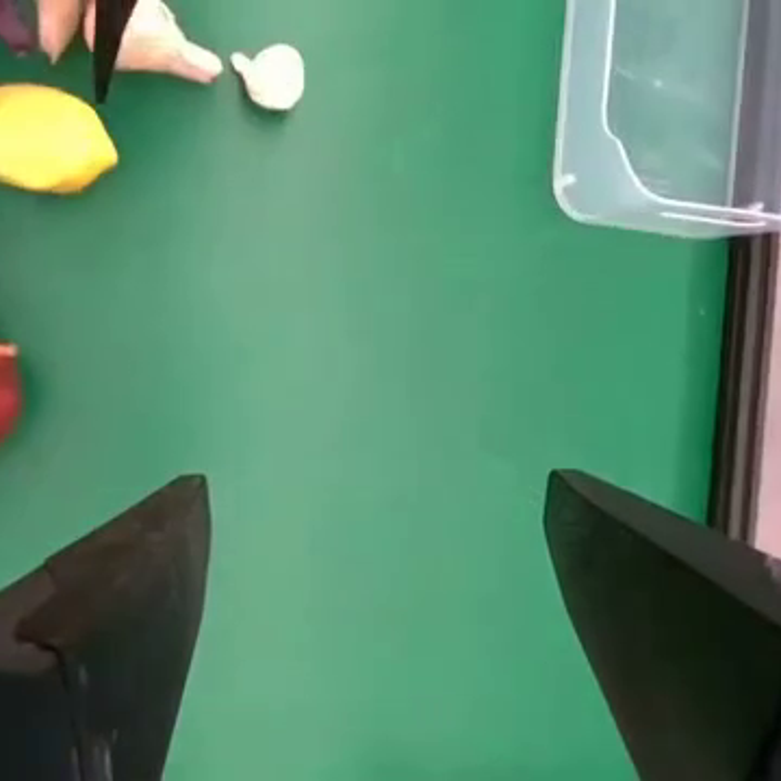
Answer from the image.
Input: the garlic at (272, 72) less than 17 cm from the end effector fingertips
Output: No
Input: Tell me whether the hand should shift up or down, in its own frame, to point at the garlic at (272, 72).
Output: Move the gripper up.
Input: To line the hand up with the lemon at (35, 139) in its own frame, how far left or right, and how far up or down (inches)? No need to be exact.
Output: Move the gripper 5 in to the left and 2 in up.
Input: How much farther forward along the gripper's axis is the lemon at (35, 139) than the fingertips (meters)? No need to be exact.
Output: Roughly 0.25 m ahead of the tips.
